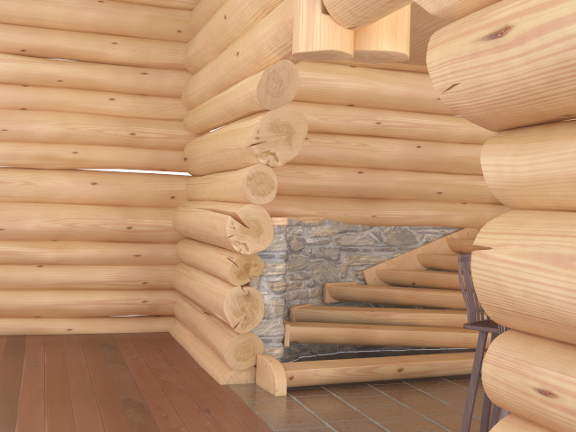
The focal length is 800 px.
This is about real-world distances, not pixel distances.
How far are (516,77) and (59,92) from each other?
787 cm

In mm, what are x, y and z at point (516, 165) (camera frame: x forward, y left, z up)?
(2916, -850, 187)

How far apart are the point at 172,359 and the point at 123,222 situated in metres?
2.22

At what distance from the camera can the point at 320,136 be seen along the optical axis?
8747 mm

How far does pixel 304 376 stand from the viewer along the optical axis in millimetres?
6990

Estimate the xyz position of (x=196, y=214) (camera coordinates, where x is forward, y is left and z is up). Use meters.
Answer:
(8.50, 0.96, 0.02)

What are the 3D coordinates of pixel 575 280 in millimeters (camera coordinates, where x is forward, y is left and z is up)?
(2398, -880, -199)

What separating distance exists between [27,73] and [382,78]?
4.14 m

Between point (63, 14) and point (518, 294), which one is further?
point (63, 14)

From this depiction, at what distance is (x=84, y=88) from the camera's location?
9.82 m

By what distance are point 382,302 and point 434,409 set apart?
88.2 inches

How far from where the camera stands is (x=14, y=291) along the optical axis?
969 cm

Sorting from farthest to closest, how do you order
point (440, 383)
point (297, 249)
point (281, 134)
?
1. point (297, 249)
2. point (440, 383)
3. point (281, 134)

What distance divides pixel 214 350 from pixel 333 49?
3840mm

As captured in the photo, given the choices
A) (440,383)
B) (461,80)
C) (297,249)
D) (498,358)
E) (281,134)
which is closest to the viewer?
(498,358)

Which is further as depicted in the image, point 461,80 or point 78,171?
point 78,171

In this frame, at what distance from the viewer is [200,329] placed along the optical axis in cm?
844

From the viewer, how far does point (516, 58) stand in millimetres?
2713

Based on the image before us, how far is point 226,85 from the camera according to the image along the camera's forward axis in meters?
7.95

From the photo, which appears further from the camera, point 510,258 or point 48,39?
point 48,39

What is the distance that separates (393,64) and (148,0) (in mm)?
3212

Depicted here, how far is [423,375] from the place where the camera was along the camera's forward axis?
24.6ft

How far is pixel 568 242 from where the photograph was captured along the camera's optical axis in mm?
2474
